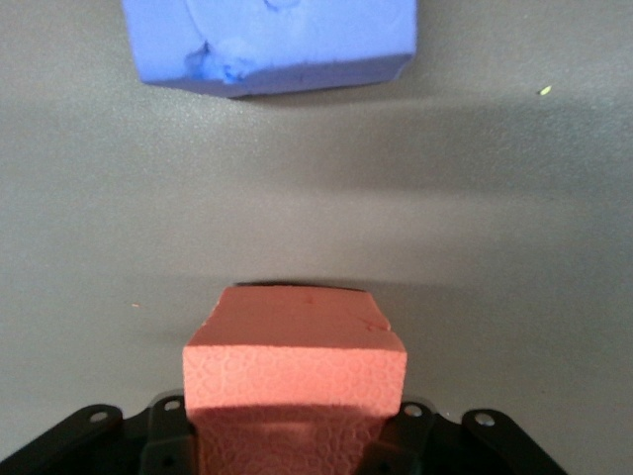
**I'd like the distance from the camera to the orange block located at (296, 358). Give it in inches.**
About 4.0in

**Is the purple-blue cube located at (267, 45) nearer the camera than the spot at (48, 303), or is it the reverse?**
The purple-blue cube located at (267, 45)

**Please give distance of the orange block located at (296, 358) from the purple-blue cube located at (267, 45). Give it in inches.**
About 3.0in

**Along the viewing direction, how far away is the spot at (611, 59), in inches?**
About 4.9in

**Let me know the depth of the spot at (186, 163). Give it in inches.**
About 5.9in

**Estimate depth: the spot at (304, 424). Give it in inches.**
About 4.3in

